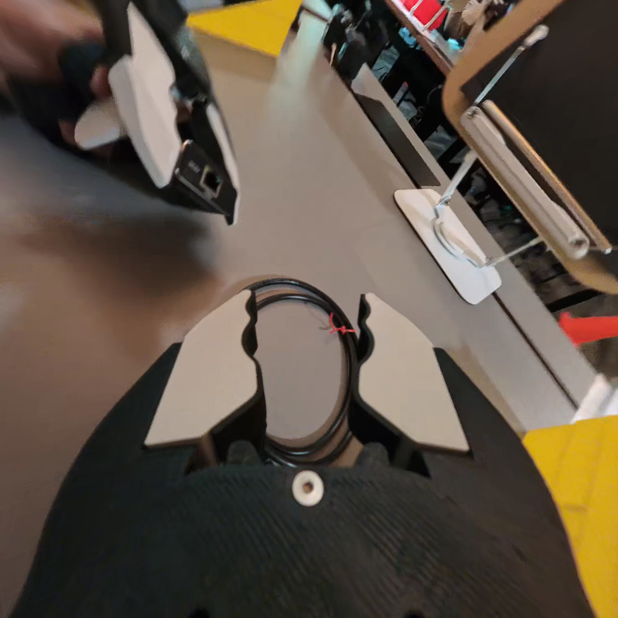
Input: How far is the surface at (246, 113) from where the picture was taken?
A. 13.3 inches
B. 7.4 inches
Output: A. 13.3 inches
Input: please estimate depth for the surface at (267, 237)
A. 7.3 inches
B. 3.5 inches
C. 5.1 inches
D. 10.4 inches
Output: D. 10.4 inches
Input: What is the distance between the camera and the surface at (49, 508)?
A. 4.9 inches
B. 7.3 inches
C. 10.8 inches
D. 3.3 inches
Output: A. 4.9 inches
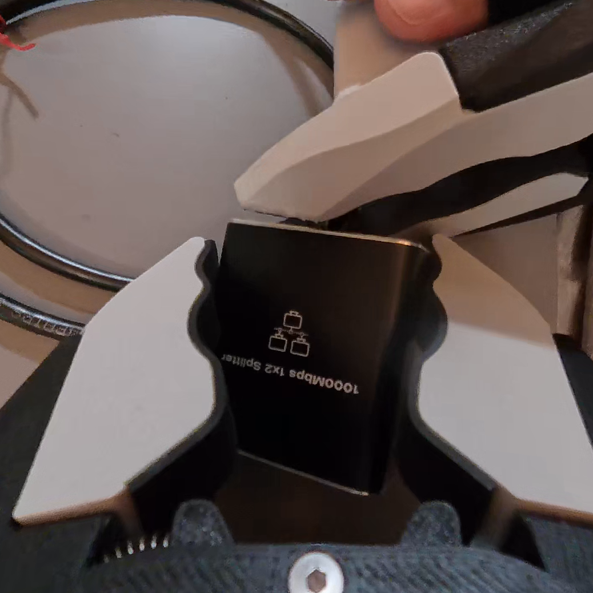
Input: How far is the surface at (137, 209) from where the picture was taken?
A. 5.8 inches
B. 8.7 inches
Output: A. 5.8 inches
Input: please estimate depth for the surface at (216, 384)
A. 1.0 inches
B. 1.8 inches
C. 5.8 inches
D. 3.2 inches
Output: D. 3.2 inches
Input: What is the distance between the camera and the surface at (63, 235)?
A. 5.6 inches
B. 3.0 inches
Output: A. 5.6 inches
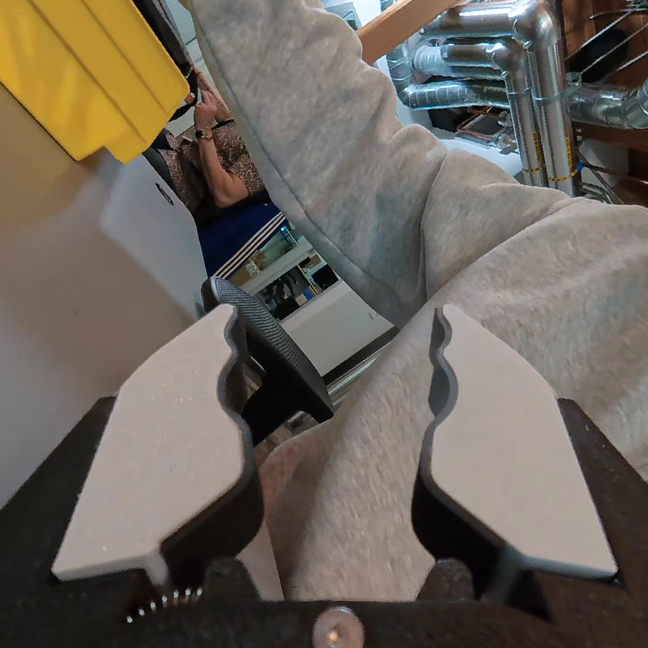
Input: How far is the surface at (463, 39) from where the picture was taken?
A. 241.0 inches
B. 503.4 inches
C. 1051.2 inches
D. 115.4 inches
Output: D. 115.4 inches
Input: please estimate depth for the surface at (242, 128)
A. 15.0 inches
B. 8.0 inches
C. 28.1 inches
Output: A. 15.0 inches
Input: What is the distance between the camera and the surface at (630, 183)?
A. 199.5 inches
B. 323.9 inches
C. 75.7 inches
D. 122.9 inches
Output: D. 122.9 inches
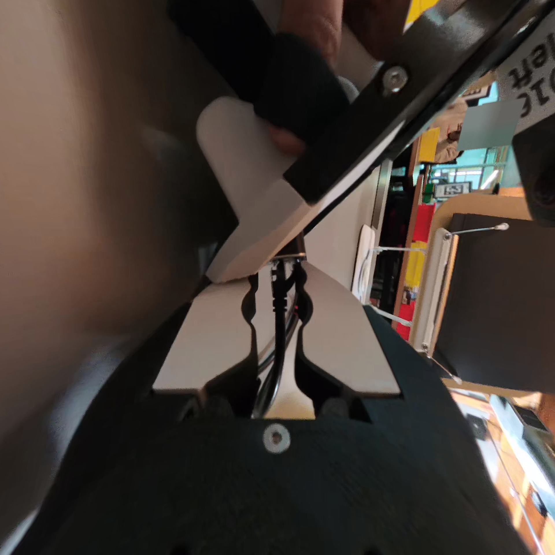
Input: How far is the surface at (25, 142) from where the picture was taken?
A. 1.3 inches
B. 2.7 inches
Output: B. 2.7 inches
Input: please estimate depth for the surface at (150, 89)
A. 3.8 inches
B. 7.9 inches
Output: A. 3.8 inches
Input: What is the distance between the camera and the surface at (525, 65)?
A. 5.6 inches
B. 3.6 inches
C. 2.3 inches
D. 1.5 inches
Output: B. 3.6 inches
